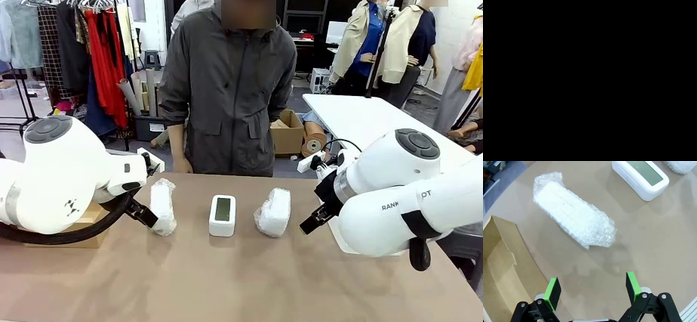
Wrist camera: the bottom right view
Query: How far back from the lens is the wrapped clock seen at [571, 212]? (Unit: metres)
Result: The camera is 0.183 m from the wrapped clock seen at [571, 212].
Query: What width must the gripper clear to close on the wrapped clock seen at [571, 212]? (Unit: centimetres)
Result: About 5.5 cm, judging by the image.
